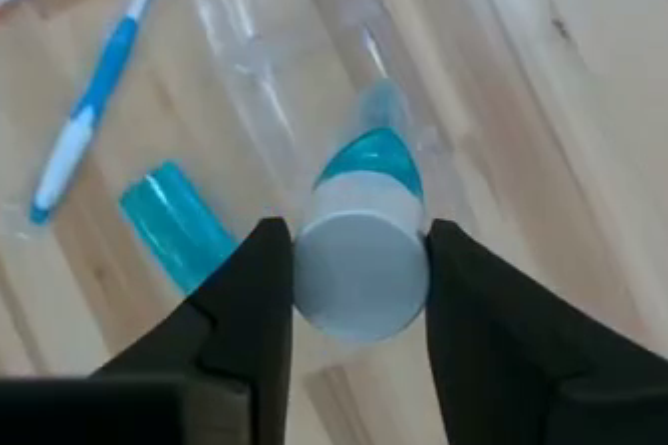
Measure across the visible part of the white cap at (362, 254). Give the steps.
Real span ≈ 2.7 cm
Edges: (362, 171), (362, 341)
Apparent span = 341 - 171 = 170 px
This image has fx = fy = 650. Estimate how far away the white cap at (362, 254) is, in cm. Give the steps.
Depth = focal length × real span / apparent span = 650 × 2.7 / 170 = 10.3 cm
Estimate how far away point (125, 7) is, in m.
0.333
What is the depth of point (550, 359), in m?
0.061
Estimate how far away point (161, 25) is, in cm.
33.2
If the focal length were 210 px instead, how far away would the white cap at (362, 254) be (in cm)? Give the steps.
Depth = focal length × real span / apparent span = 210 × 2.7 / 170 = 3.3 cm
